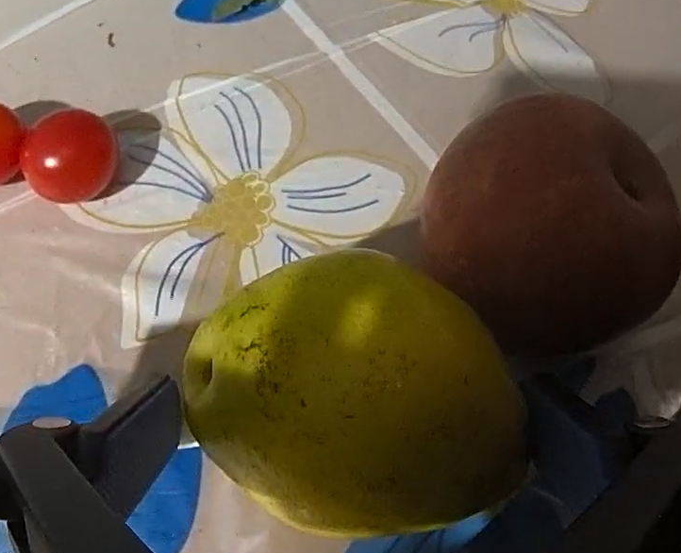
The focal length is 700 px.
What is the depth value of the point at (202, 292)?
18.4cm
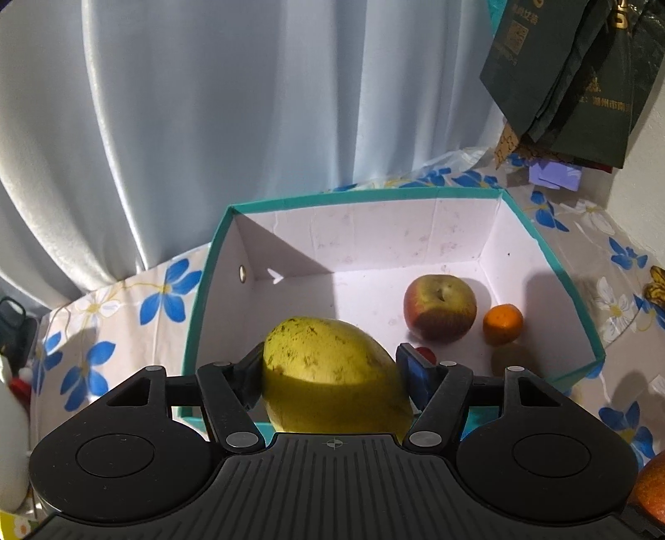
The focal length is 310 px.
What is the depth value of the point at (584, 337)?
17.8cm
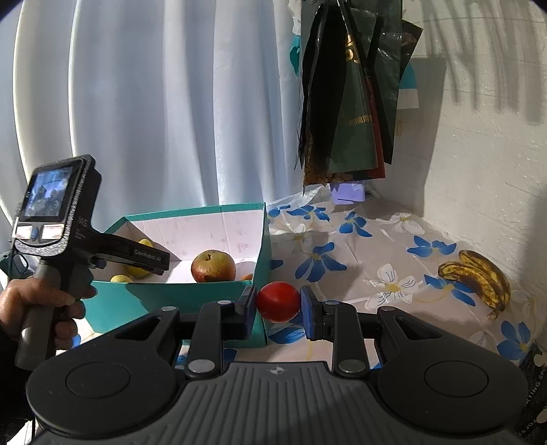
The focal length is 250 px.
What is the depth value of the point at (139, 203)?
55.0cm
